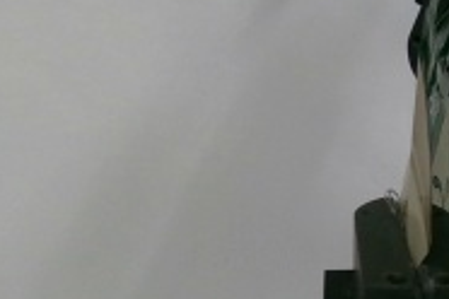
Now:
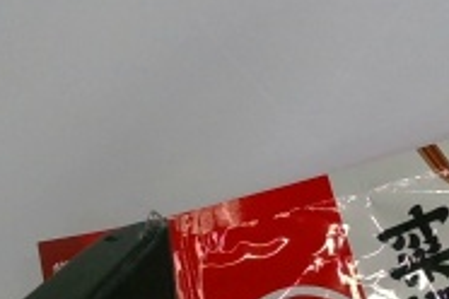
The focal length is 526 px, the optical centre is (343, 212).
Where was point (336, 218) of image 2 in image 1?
out of view
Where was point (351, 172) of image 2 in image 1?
out of view
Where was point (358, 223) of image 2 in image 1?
out of view
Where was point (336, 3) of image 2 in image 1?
out of view
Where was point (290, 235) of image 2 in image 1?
out of view
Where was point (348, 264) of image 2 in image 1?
out of view
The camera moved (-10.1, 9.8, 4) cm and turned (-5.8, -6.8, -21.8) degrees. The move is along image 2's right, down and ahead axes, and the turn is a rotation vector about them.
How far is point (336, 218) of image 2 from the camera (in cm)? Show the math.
Same point in image 1: out of view, so can't triangulate
Depth ≈ 19.0 cm
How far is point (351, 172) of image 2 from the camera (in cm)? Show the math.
Same point in image 1: out of view, so can't triangulate
Depth ≈ 19.5 cm
